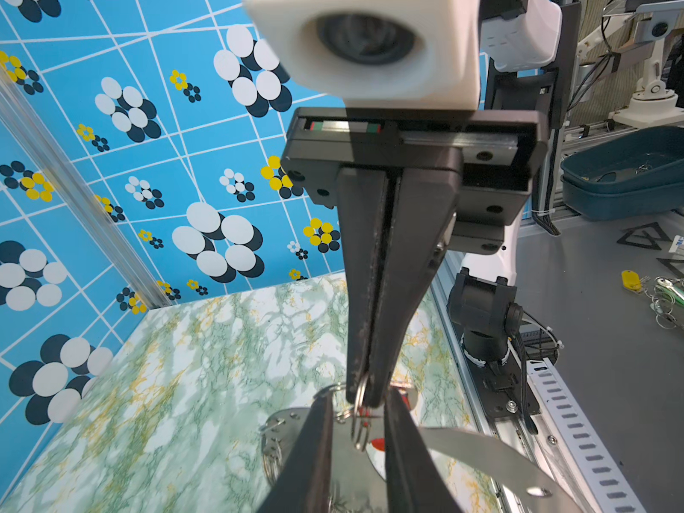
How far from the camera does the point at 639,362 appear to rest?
382 millimetres

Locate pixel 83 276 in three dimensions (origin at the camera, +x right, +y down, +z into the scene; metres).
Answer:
(-0.560, 0.039, 0.655)

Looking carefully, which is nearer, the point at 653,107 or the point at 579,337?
the point at 579,337

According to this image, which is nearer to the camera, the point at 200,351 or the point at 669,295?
the point at 669,295

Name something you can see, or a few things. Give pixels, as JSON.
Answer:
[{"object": "keyring", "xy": [361, 425]}]

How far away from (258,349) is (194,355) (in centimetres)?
14.1

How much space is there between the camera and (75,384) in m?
0.621

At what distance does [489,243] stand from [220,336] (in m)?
0.619

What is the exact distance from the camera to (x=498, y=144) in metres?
0.097

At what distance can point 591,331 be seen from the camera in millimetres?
431

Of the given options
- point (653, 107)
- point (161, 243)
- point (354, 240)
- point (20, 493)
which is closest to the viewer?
point (354, 240)

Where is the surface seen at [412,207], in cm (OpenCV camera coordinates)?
(2.4, -1.6, 9.6)

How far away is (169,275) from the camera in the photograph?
0.791 meters

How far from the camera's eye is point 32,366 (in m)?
0.562

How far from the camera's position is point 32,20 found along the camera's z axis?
1.597ft

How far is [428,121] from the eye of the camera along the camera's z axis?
0.337 ft

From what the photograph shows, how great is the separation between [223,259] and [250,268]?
7.1 cm

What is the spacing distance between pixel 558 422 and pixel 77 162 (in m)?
0.950
